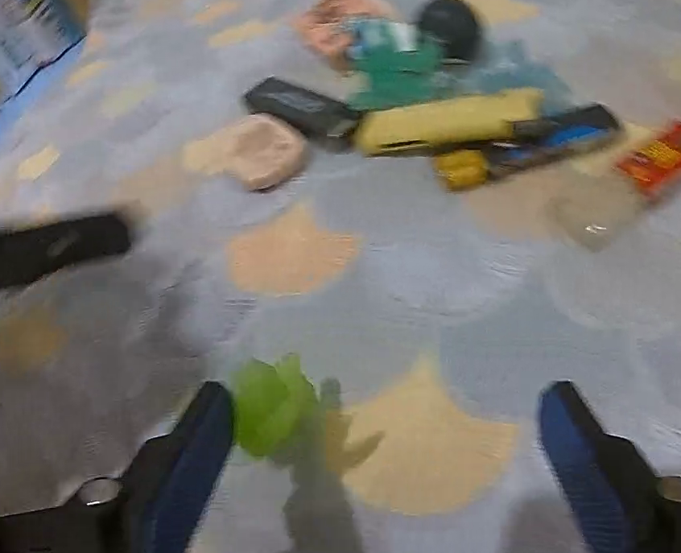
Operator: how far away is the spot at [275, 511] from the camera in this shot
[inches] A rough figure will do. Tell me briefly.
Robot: In camera coordinates, the spot at [275, 511] has a depth of 5 inches.
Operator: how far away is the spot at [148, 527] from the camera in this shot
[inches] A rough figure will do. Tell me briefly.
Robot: In camera coordinates, the spot at [148, 527] has a depth of 3 inches.
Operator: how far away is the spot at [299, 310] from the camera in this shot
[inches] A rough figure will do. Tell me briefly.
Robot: In camera coordinates, the spot at [299, 310] has a depth of 7 inches.
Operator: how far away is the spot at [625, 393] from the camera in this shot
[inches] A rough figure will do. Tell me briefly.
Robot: In camera coordinates, the spot at [625, 393] has a depth of 5 inches.
